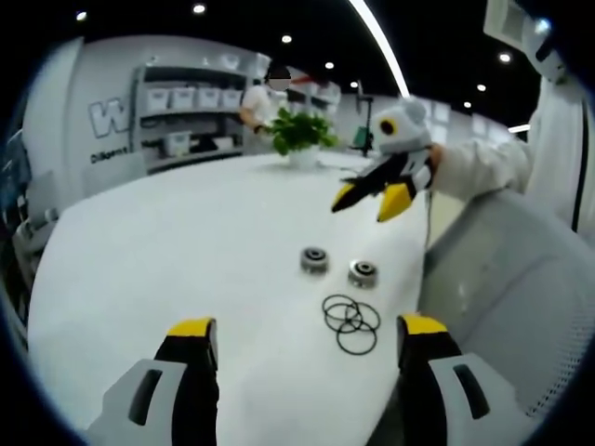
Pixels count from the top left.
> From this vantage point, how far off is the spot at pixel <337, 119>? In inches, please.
176.4in
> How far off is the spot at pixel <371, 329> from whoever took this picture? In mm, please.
188mm
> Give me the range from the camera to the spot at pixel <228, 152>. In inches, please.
93.3in
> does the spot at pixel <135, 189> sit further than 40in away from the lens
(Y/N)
N
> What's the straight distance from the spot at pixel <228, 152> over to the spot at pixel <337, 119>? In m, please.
3.347m
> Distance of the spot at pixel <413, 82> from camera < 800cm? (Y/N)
Y
